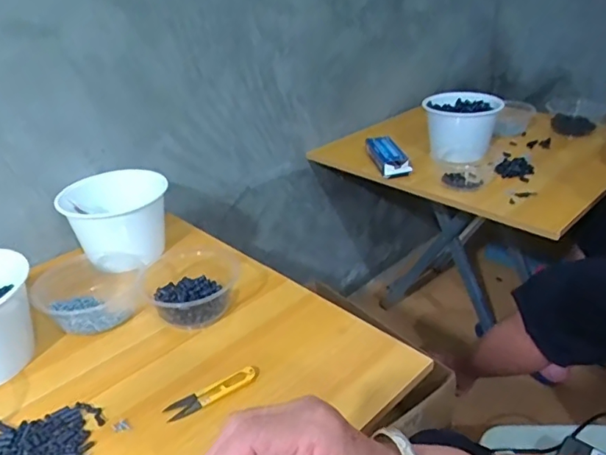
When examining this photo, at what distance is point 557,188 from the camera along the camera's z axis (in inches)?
33.13

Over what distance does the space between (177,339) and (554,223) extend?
2.072ft

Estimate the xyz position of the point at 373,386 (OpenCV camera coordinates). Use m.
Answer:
(0.078, 0.176, 0.562)

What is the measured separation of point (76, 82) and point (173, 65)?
0.512 feet

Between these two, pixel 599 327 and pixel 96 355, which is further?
pixel 599 327

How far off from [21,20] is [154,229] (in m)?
0.330

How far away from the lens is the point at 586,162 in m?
0.855

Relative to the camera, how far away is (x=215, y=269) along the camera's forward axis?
28.68 inches

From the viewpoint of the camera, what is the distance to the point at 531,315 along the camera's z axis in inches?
32.11

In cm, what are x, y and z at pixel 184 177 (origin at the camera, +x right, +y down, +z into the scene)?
(-21.5, -9.1, 92.1)

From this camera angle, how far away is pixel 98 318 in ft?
2.110

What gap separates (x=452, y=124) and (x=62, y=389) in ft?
2.335

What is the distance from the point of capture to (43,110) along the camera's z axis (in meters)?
0.733

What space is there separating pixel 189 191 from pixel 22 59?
13.39 inches

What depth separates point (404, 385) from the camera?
1.849 ft

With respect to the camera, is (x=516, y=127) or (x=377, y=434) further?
(x=516, y=127)

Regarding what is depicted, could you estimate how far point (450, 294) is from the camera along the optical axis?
1.275 m

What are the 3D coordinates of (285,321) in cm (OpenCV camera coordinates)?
(-2.1, 11.6, 62.9)

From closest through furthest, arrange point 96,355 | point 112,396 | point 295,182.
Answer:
point 112,396 → point 96,355 → point 295,182

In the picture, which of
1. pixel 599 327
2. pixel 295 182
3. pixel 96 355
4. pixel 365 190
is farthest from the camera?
pixel 365 190

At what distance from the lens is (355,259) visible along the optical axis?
4.303 feet

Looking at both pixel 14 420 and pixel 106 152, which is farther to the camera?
pixel 106 152

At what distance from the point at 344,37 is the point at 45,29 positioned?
548 millimetres
